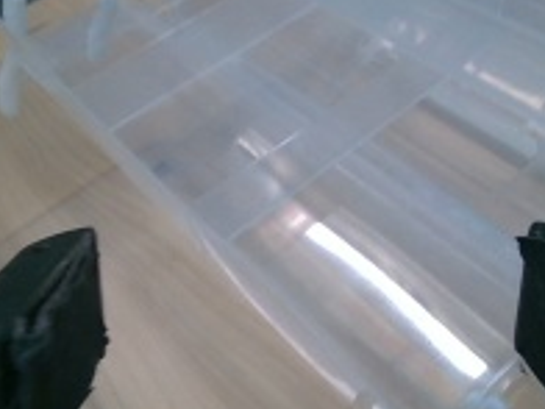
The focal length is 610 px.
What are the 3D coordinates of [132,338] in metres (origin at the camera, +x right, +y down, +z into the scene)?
(-0.078, 0.074, 0.332)

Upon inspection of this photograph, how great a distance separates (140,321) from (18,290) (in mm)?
271

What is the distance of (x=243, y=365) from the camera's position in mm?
312

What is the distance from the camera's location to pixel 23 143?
45.0 centimetres

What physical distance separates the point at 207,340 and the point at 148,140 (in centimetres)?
12.2

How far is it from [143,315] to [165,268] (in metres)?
0.03

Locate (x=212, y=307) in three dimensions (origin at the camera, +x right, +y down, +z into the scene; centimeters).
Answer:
(-3.4, 5.8, 33.7)

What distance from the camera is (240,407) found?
0.30 m

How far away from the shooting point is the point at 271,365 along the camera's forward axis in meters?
0.31

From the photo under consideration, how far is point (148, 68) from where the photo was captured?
0.947 feet

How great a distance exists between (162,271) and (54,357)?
0.29m

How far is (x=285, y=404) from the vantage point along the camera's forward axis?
296mm

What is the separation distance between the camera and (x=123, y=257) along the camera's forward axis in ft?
1.21

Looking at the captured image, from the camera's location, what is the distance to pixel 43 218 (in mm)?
399

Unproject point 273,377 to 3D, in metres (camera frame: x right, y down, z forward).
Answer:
(0.001, 0.088, 0.306)

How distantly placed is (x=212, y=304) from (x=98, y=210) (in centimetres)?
11.3

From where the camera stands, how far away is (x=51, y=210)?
1.320ft
